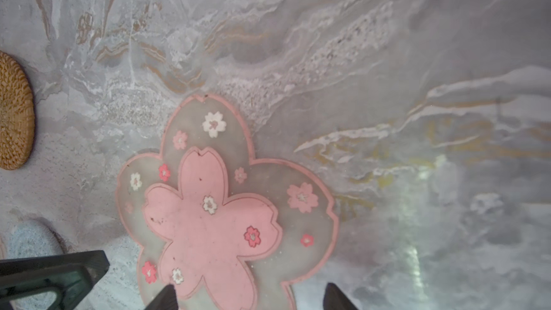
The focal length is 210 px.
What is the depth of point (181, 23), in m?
0.130
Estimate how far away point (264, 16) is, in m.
0.110
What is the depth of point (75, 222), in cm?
19.1
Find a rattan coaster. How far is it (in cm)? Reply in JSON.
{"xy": [2, 90], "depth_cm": 20.5}
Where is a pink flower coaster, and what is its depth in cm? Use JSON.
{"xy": [230, 219], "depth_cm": 12.9}
